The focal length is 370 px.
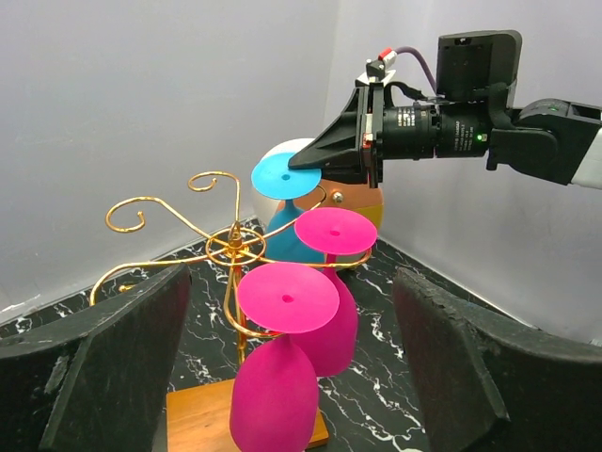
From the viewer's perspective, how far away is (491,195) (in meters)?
0.716

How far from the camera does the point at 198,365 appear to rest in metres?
0.597

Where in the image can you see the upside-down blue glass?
(280, 179)

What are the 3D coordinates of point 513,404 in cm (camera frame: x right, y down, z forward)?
(4.0, 3.2, 6.6)

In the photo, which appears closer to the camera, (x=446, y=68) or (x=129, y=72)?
(x=446, y=68)

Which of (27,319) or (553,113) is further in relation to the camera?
(27,319)

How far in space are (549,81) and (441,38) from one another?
1.232 ft

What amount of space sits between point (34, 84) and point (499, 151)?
640 millimetres

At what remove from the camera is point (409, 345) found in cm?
12.6

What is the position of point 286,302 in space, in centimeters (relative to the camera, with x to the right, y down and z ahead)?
(-0.6, 5.3, 26.3)

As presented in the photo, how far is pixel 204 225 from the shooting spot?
0.897 m

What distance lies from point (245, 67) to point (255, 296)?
65.3 cm

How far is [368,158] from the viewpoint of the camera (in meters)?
0.370

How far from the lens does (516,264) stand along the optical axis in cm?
72.5

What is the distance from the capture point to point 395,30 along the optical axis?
745 mm

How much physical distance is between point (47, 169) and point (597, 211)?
2.996 feet

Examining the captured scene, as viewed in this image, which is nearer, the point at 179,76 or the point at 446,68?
the point at 446,68

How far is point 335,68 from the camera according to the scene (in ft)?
2.989

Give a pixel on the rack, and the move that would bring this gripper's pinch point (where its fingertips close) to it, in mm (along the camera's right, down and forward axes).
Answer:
(236, 247), offset (-52, -2, 194)
